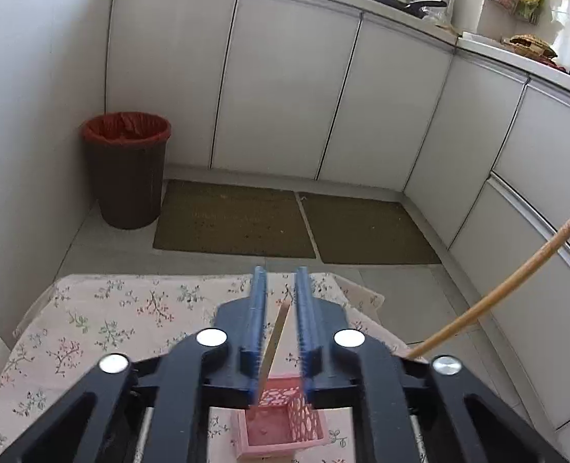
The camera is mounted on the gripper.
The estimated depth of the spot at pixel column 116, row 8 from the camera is 68.2cm.
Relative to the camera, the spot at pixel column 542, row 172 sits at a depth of 62.0cm.
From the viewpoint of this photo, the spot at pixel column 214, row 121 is 98.8cm away.
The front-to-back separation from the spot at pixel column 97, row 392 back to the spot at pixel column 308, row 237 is 100.1cm.
